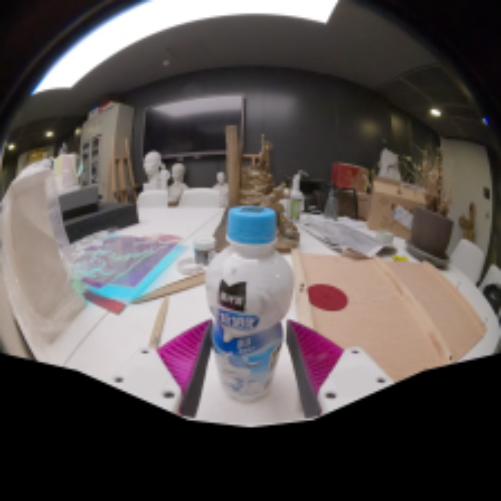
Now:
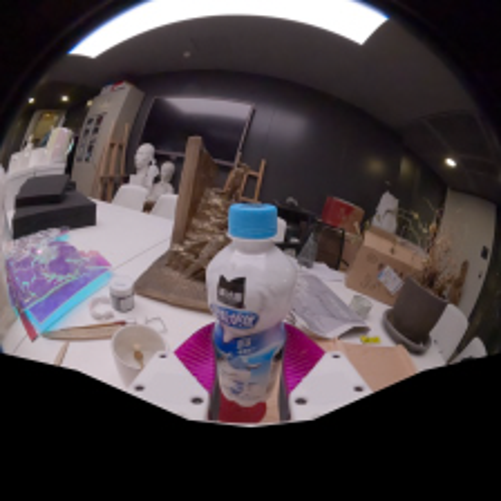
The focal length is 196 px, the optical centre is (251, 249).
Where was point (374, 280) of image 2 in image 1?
[391, 219]
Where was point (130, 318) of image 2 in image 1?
hidden
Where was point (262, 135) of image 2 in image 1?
[258, 120]
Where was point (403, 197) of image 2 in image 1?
[401, 151]
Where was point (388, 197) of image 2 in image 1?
[387, 154]
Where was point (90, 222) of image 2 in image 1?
[134, 220]
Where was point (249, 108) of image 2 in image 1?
[240, 99]
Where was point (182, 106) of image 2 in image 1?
[175, 111]
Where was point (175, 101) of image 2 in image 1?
[167, 108]
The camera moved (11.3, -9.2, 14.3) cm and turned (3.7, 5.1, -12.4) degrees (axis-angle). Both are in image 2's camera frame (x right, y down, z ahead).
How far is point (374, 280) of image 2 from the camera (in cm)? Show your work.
Same point in image 1: (391, 219)
Lens distortion: too large to triangulate
Depth: about 76.2 cm
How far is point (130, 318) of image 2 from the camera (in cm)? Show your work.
Same point in image 1: hidden, so can't triangulate
Depth: about 32.4 cm
